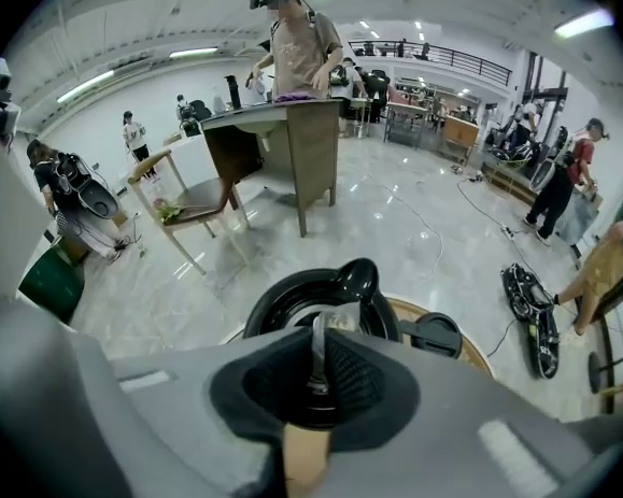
What's the spatial distance between the point at (438, 257) and the teapot @ (271, 308) (cm)? Use a full sentence. From the point at (438, 257) to the teapot @ (271, 308) it is 115.7 centimeters.
What depth would a depth sensor at the camera report for the teapot @ (271, 308) (cm)? Use a full sentence. The range from the camera to the teapot @ (271, 308) is 11.4 centimeters.
From where this photo was taken, how far away is the point at (378, 328) (cm)? Use a full sentence. From the look of it, the point at (378, 328) is 10.5 centimeters from the camera.
Which of the two, the point at (438, 257) or the point at (371, 129), is further from the camera? Use a full sentence. Comparing the point at (438, 257) with the point at (371, 129), the object at greater depth is the point at (371, 129).
